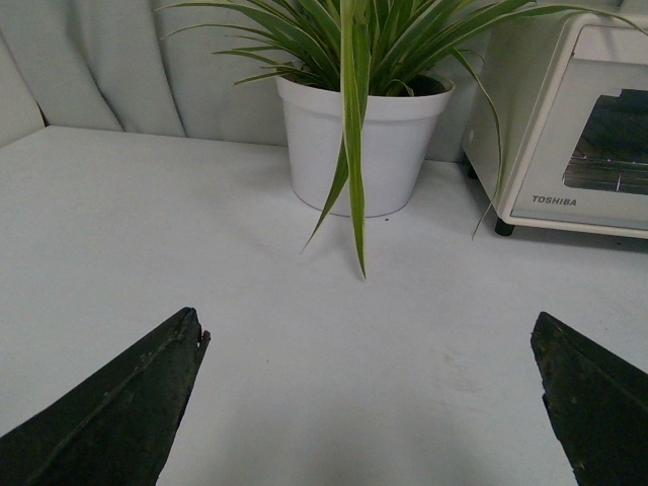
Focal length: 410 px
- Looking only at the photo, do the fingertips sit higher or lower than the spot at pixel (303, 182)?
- lower
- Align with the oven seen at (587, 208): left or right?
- right
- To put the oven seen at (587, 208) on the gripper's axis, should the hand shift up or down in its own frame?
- down
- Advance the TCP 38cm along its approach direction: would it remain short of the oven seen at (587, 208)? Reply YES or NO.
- NO
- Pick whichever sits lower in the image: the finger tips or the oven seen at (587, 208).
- the finger tips
